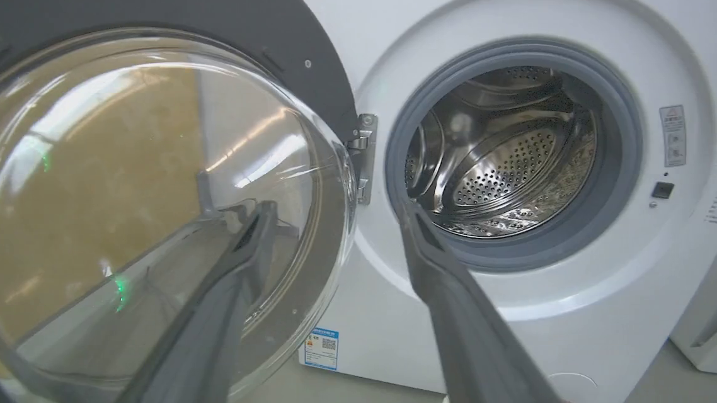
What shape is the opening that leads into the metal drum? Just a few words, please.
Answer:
Round, like a circle
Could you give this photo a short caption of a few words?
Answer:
Gripper at an open washing machine
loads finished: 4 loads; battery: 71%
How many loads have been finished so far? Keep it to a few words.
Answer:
4 loads
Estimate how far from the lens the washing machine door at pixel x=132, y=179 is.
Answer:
About 17.9 centimeters
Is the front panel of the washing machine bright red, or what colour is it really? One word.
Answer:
White
